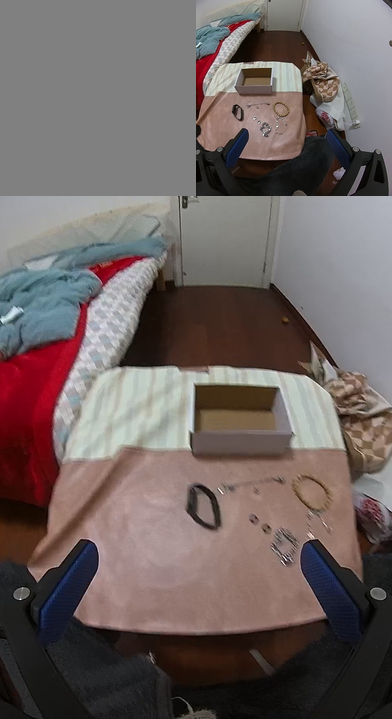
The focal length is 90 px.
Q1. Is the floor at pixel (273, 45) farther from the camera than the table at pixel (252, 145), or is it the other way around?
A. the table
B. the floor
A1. B

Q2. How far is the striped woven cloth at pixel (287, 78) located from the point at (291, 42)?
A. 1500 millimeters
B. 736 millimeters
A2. A

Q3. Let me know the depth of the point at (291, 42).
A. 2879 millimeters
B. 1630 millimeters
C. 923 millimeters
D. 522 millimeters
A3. B

